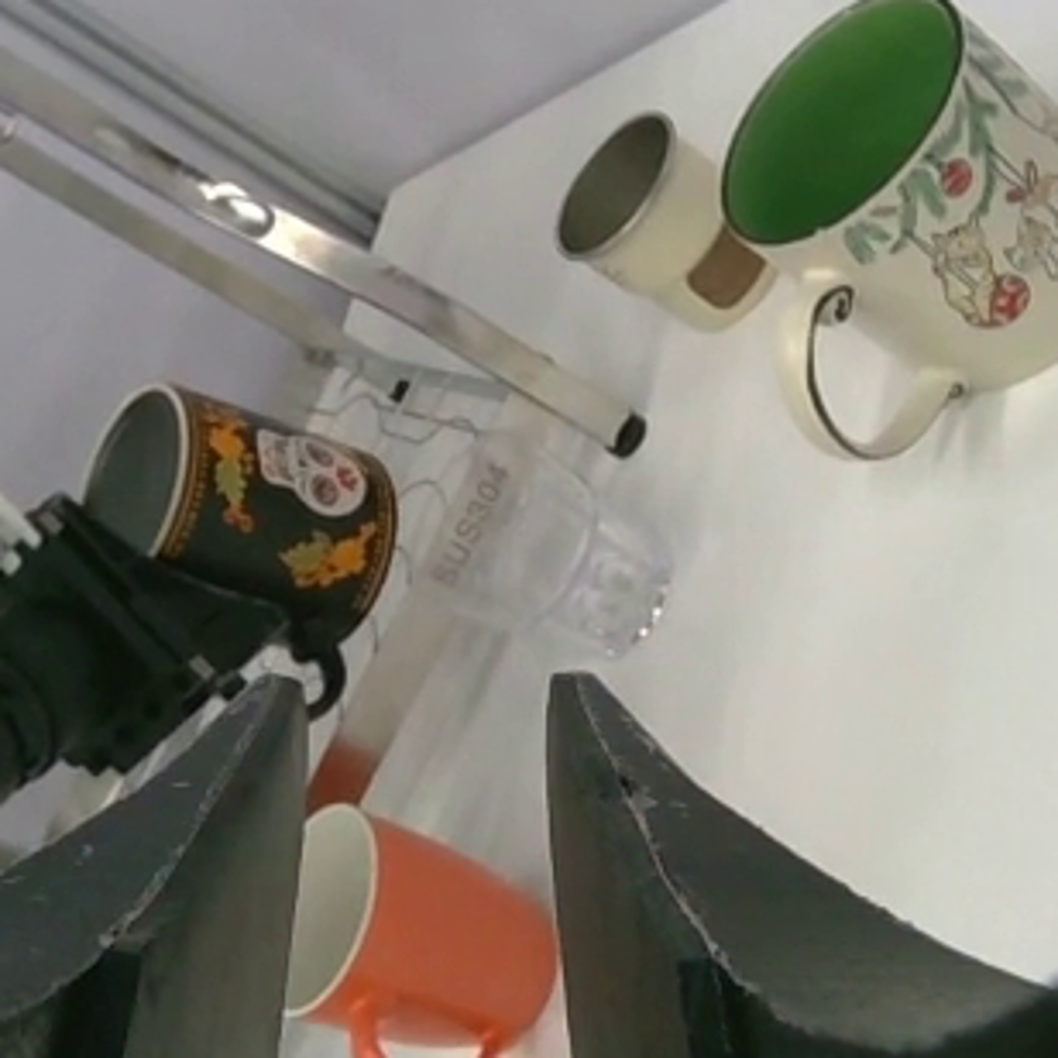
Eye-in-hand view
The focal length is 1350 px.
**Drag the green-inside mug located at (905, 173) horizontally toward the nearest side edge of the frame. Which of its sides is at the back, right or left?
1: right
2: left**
2

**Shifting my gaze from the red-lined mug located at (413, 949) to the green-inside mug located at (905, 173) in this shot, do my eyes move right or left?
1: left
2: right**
2

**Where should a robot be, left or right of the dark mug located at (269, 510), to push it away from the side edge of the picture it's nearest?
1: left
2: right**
1

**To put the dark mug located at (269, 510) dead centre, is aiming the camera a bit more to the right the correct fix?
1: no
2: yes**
1

